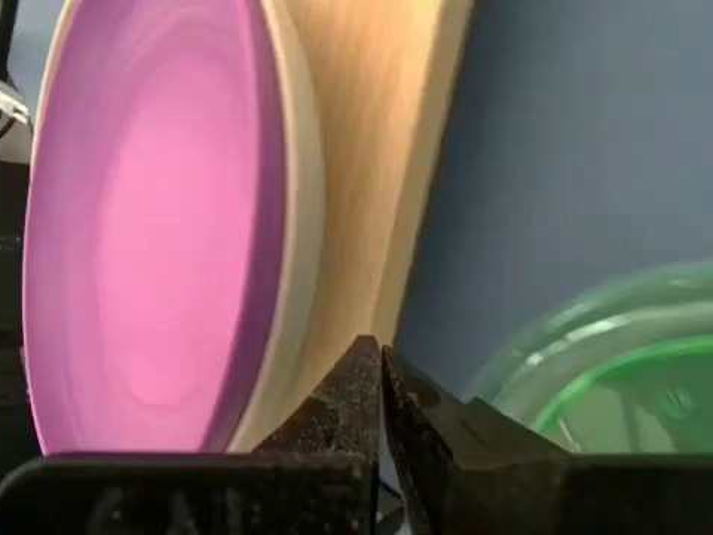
The distance between the camera and the point at <520, 382> comes out to 14.4 cm.
Between the point at <480, 69> and the point at <73, 372>, the lens is nearest to the point at <480, 69>.
Weighing the point at <493, 190> against the point at <284, 70> for camera distance, the nearer is the point at <284, 70>.
From where the picture was taken, the point at <115, 51> is about 19.1 cm away.
From the lens, the point at <75, 372> is about 20.3 cm away.
